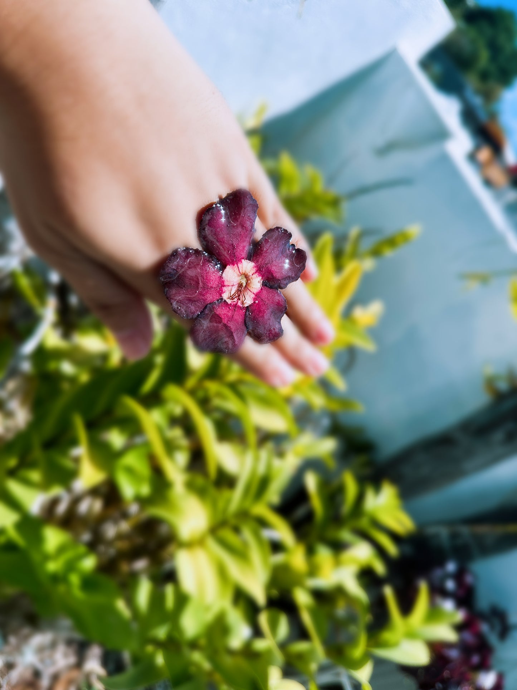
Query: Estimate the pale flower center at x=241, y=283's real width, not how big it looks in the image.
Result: ~1.1 centimetres
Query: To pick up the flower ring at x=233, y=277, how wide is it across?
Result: ~4.7 centimetres
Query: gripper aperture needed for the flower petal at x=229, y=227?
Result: ~1.6 centimetres
